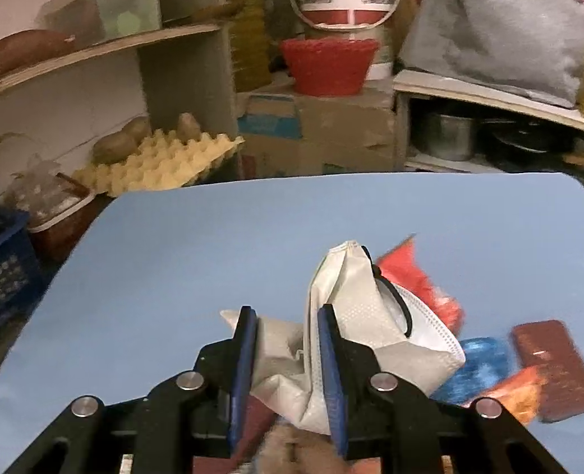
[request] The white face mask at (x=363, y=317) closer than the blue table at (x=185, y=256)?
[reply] yes
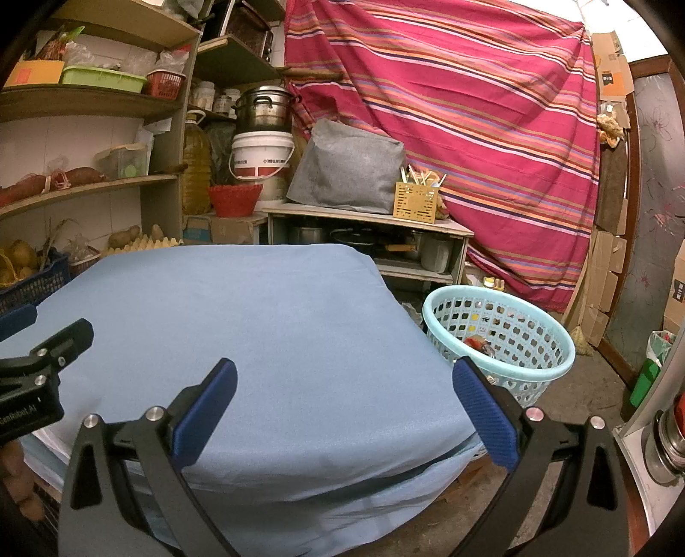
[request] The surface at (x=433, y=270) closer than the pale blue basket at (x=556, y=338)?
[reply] no
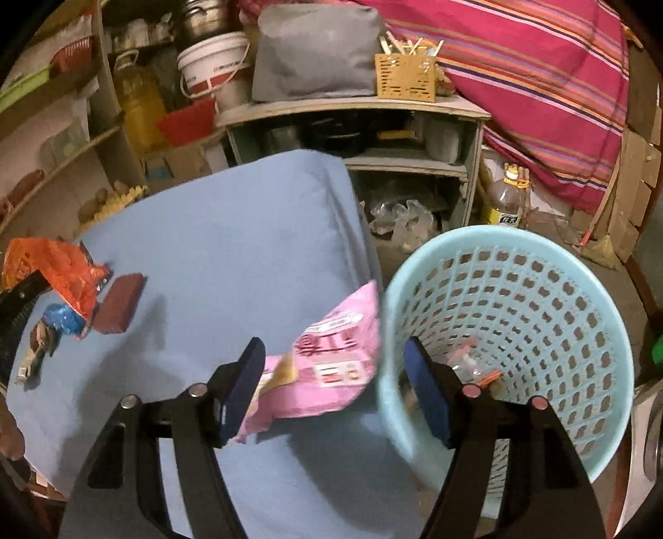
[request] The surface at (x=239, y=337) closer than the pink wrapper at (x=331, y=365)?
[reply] no
